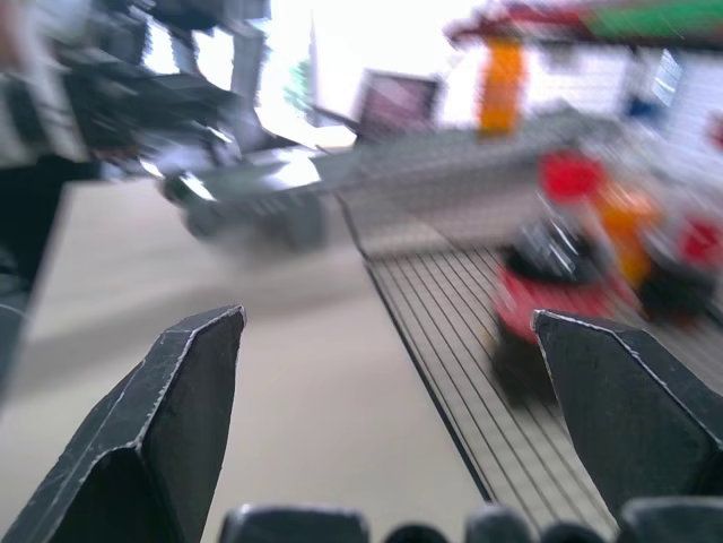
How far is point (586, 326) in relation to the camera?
8.5cm

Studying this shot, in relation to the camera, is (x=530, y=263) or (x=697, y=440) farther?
(x=530, y=263)

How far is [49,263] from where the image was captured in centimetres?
45.0

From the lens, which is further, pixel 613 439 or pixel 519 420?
pixel 519 420

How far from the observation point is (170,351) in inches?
2.80

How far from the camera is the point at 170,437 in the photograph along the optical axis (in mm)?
63

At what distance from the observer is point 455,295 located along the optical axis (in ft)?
1.286

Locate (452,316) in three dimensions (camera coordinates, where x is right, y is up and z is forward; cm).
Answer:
(8.0, -3.7, 36.9)

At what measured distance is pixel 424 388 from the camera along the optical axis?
11.95 inches

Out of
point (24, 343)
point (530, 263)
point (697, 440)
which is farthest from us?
point (24, 343)

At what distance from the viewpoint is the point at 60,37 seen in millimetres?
276

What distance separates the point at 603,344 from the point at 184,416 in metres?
0.072

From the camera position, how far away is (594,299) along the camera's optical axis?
241 millimetres

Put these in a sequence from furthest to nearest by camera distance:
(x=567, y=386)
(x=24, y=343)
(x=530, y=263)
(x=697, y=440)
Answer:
(x=24, y=343) > (x=530, y=263) > (x=567, y=386) > (x=697, y=440)

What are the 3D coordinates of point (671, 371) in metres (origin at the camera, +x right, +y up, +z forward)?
(0.048, -0.015, 0.068)

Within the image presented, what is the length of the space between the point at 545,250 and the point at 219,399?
211 mm

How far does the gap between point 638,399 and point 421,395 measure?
0.777ft

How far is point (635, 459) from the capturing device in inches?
2.75

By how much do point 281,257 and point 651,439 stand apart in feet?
1.335

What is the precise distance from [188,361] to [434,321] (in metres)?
0.307

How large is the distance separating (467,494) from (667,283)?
23.4 centimetres

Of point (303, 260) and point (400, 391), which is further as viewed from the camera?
point (303, 260)

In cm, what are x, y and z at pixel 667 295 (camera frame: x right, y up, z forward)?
(24.1, -1.9, 34.2)
